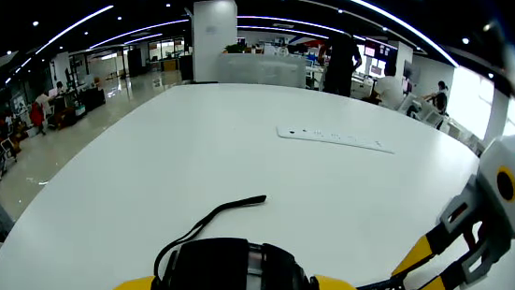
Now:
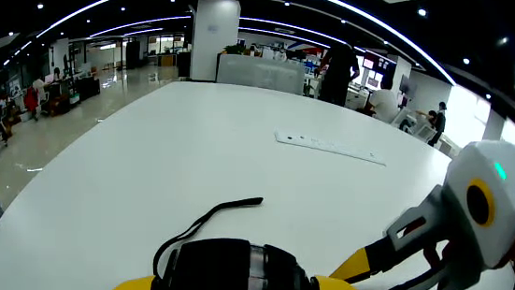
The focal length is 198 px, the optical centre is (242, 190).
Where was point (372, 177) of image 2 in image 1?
[379, 166]
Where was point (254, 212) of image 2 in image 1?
[257, 211]
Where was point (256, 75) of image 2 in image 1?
[259, 72]
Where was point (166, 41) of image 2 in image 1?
[167, 46]
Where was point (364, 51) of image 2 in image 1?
[364, 40]
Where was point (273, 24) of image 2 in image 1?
[271, 20]
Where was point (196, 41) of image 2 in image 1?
[196, 44]
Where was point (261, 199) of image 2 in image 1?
[264, 197]
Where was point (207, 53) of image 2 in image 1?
[209, 55]
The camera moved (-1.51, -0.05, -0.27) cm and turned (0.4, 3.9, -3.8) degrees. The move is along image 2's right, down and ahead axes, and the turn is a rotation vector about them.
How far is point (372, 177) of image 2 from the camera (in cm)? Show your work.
Same point in image 1: (379, 166)
Lens distortion: too large to triangulate
Depth by eye ≈ 34.9 cm
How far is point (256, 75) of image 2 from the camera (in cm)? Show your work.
Same point in image 1: (259, 72)
Lens distortion: too large to triangulate
Depth by eye ≈ 93.4 cm
